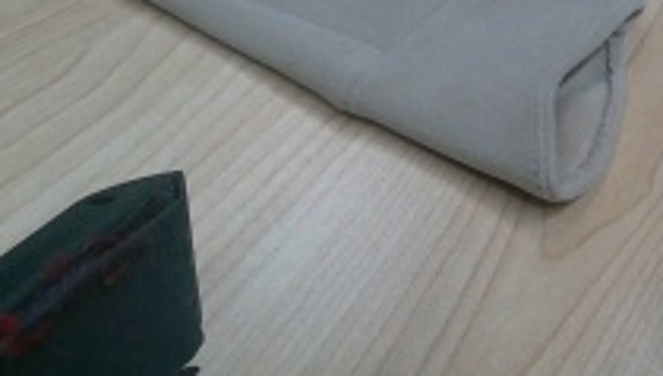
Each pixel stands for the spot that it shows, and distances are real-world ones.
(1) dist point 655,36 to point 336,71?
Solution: 9.5 centimetres
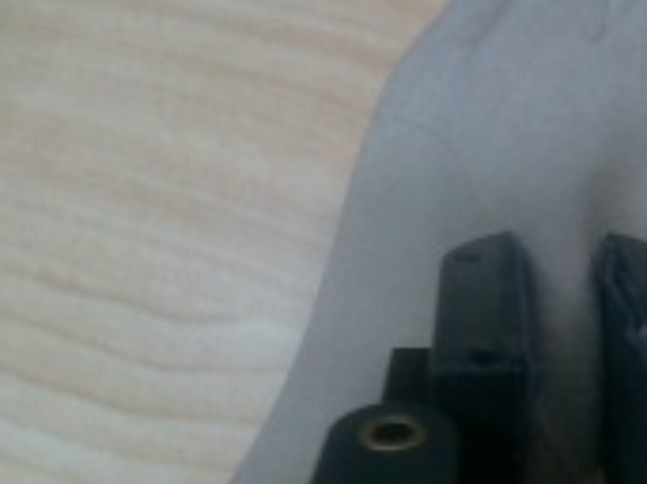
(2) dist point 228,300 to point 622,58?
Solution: 8.4 centimetres
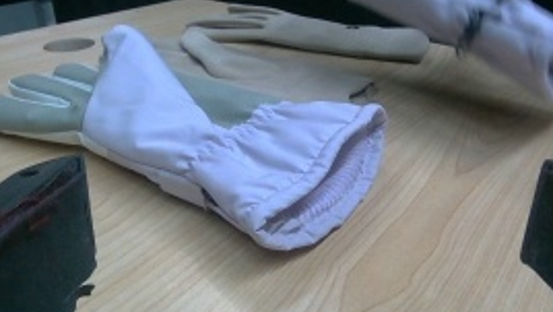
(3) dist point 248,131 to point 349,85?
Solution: 15.8 centimetres
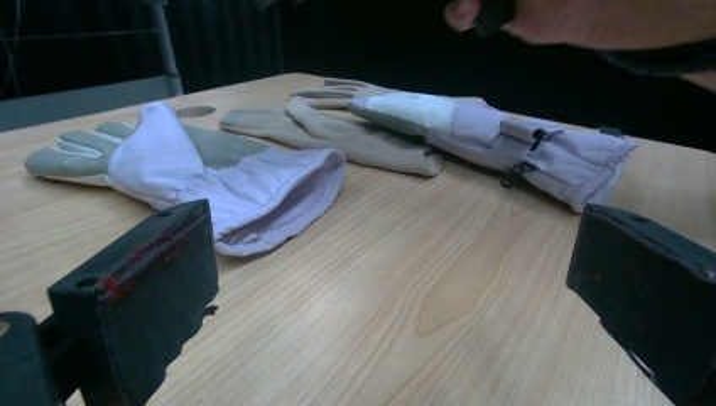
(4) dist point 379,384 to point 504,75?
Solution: 53.7 centimetres
